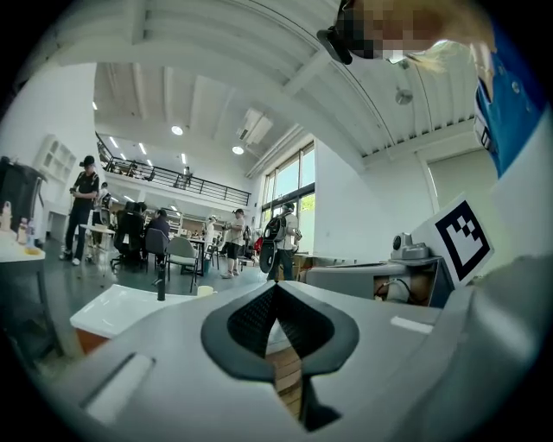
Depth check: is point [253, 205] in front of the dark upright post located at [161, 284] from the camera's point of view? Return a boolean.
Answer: false
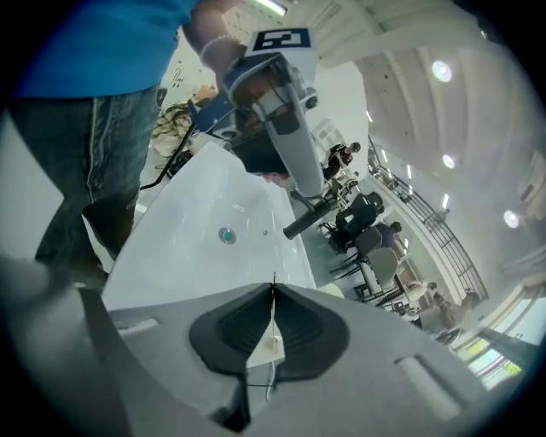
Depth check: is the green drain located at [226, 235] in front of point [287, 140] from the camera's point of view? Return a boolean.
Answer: false
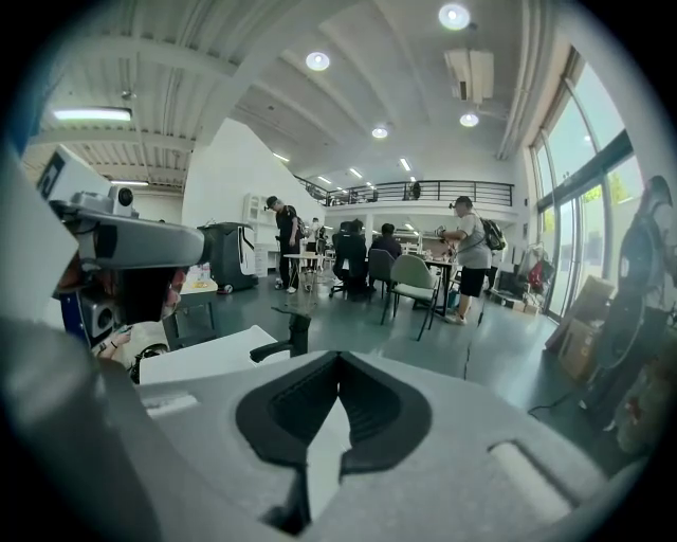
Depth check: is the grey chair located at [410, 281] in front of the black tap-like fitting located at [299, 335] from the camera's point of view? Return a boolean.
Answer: false
